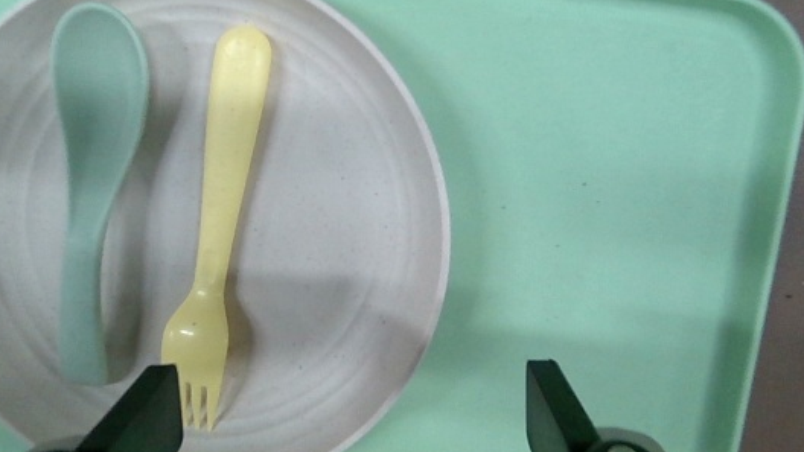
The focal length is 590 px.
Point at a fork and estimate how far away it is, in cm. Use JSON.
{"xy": [195, 337], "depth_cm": 22.4}
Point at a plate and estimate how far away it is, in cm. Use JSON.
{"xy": [337, 279], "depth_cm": 23.2}
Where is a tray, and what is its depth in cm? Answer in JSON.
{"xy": [614, 119], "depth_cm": 22.4}
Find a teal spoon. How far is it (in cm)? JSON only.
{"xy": [101, 73], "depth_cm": 21.1}
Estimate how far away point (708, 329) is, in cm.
22.8
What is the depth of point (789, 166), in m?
0.217
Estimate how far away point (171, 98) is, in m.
0.225
